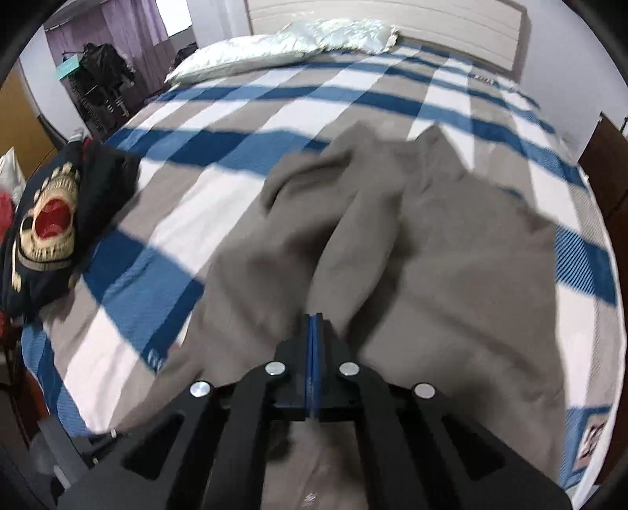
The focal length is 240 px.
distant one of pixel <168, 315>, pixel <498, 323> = Pixel <168, 315>
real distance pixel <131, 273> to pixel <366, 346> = 34.6 centimetres
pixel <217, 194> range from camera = 35.7 centimetres
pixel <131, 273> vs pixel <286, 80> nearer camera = Pixel <131, 273>
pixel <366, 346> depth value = 17.7 centimetres
